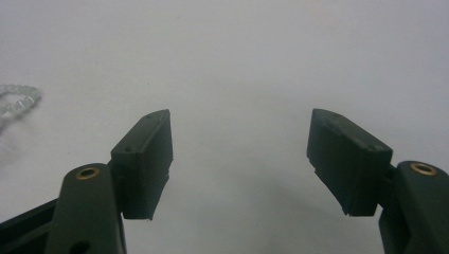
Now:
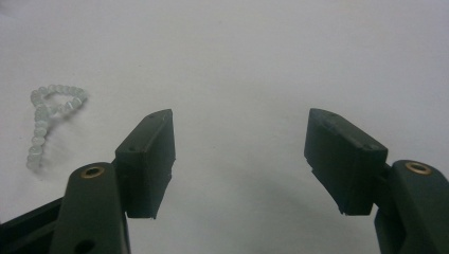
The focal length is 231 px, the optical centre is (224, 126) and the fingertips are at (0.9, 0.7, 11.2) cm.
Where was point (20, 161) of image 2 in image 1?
out of view
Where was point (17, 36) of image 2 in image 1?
out of view
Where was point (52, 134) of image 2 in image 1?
[3, 133]
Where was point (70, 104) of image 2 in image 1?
[21, 103]
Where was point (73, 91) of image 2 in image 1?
[26, 90]
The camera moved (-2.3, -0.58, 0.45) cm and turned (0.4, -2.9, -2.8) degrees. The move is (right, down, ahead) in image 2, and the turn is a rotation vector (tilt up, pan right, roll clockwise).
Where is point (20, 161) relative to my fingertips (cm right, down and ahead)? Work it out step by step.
Same point in image 1: out of view, so can't triangulate
Depth: about 14.8 cm
Right of the camera = (x - centre x) * depth / focal length = (20 - 224) * 14.8 / 231 = -13.1 cm
Down from the camera = (y - centre y) * depth / focal length = (161 - 126) * 14.8 / 231 = 2.2 cm
Offset = (right, down, depth) - fingertips = (-13.1, 2.2, 14.8) - (0.9, 0.7, 11.2) = (-14.0, 1.5, 3.6) cm
Between the fingers? no
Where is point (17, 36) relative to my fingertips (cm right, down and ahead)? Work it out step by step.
Same point in image 1: out of view, so can't triangulate
Depth: about 22.1 cm
Right of the camera = (x - centre x) * depth / focal length = (17 - 224) * 22.1 / 231 = -19.8 cm
Down from the camera = (y - centre y) * depth / focal length = (36 - 126) * 22.1 / 231 = -8.6 cm
Offset = (right, down, depth) - fingertips = (-19.8, -8.6, 22.1) - (0.9, 0.7, 11.2) = (-20.7, -9.3, 10.9) cm
Between the fingers? no
